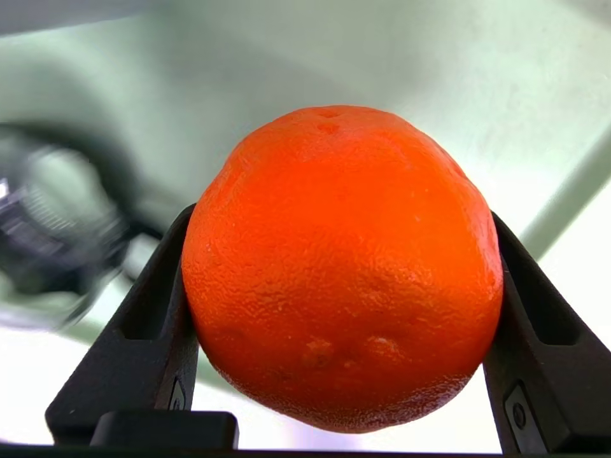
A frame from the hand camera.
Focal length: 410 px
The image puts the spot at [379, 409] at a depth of 8.0 centimeters.
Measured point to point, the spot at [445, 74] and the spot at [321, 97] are 4.7 centimeters apart.
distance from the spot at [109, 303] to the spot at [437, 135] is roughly 18.0 centimeters
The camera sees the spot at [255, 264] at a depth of 7.6 centimeters.
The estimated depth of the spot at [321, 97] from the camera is 16.1 centimeters.
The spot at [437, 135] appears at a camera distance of 16.7 centimeters.
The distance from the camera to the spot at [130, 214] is 18.8 centimeters.
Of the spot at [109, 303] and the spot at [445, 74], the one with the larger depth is the spot at [109, 303].
